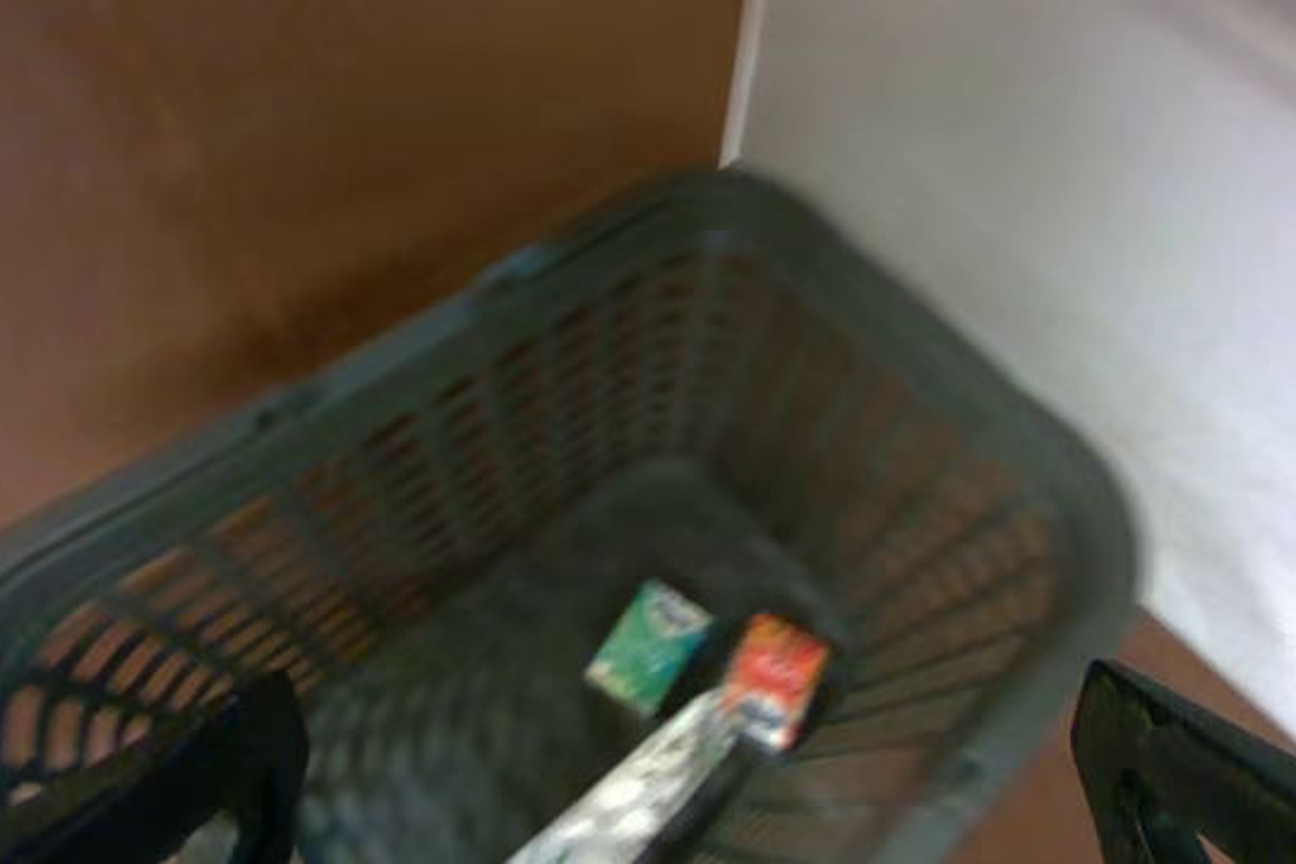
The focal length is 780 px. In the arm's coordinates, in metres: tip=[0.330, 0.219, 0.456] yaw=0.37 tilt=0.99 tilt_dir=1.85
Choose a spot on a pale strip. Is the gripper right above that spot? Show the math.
Pale strip: at (622, 805)
Spot straight below the gripper: (582, 848)
Offset right in the picture ≈ 0.020 m
Offset up in the picture ≈ 0.020 m
Picture right, in the arm's axes = (cos(yaw), sin(yaw)) = (cos(0.37), sin(0.37)) = (0.932, 0.362)
Picture up, in the arm's axes = (-sin(yaw), cos(yaw)) = (-0.362, 0.932)
Move = offset right × picture right + offset up × picture up = 0.020 × (0.932, 0.362) + 0.020 × (-0.362, 0.932) = (0.011, 0.026) m
New position = tip + move = (0.330, 0.219) + (0.011, 0.026) = (0.341, 0.245) m
Length of the move = √(0.011² + 0.026²) = 0.028 m
Lined up (within 0.02 m)? 0.028 ≥ 0.02, so no
